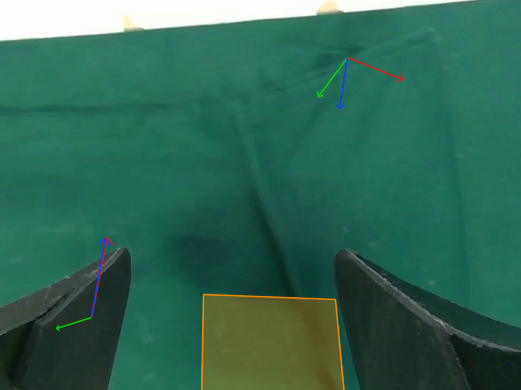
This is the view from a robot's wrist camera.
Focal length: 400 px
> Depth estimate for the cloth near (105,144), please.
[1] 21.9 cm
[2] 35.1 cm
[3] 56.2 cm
1
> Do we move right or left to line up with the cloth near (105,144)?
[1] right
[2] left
2
